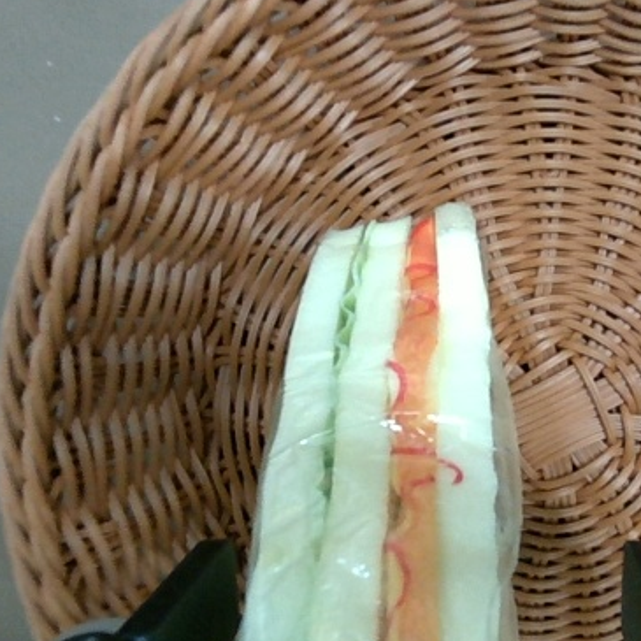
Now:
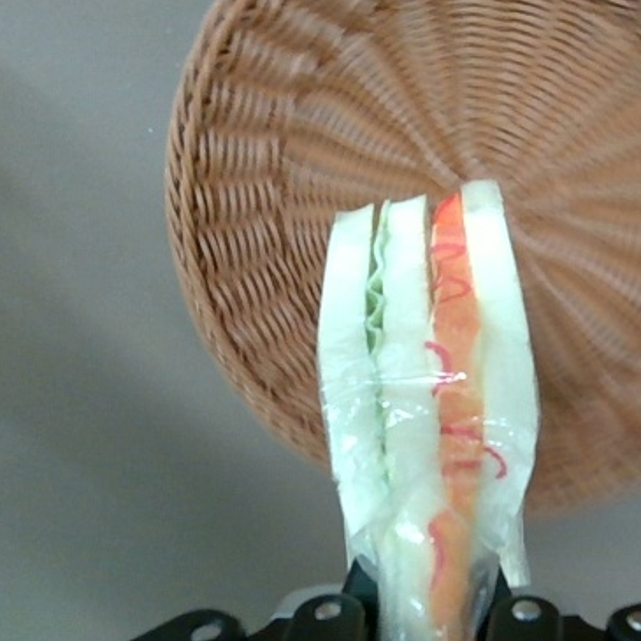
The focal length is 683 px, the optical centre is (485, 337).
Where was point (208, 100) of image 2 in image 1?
[110, 199]
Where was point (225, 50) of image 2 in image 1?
[158, 118]
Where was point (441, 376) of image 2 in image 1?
moved
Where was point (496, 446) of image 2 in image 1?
moved
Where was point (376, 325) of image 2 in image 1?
moved
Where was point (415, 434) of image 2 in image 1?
moved
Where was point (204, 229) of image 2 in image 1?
[68, 419]
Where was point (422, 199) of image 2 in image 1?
moved
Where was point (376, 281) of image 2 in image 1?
moved
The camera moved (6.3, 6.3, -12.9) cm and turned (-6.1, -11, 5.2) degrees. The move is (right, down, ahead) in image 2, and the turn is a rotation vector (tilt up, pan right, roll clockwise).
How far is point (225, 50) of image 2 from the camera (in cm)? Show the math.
Same point in image 1: (158, 118)
Lens distortion: small
Corrected for the turn = (158, 118) rotated by (6.1, 11, -5.2) degrees = (278, 78)
Parallax in x = 278 - 225 = 53 px
Pixels from centre = 278 - 485 = -207 px
Depth = (focal length * move right - pixels from centre * move ahead) / parallax = (683 * 6.3 - (-207) * (-12.9)) / 53 = (4302.9 - 2670.3) / 53 = 1632.6 / 53 = 30.8 cm
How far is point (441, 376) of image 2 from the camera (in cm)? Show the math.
Same point in image 1: it moved, so can't triangulate
Depth ~ 14.1 cm
